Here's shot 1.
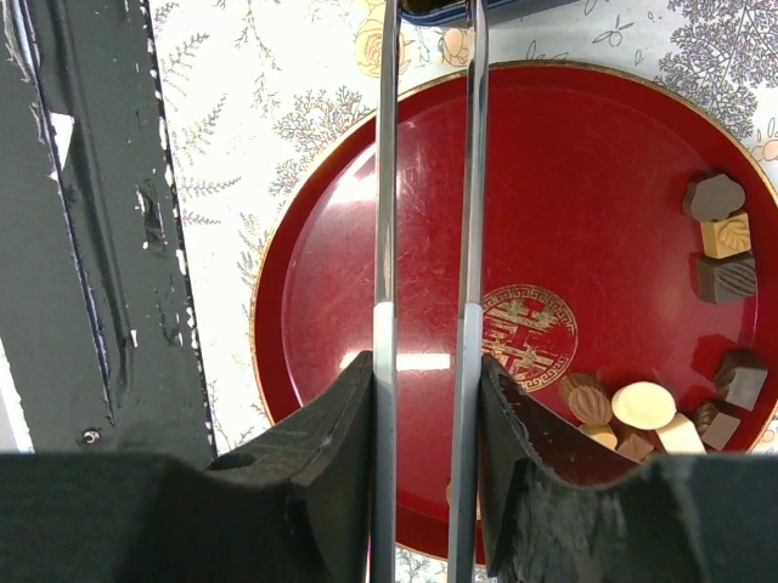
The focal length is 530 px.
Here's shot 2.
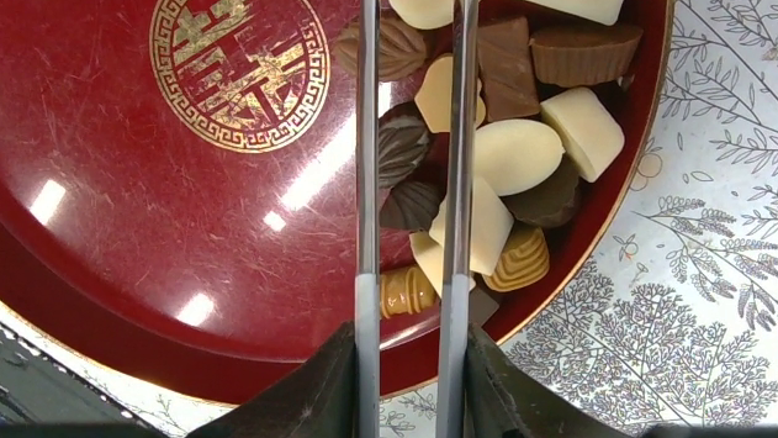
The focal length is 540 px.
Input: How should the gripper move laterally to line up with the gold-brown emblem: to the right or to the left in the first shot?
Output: right
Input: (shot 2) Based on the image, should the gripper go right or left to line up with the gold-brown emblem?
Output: left
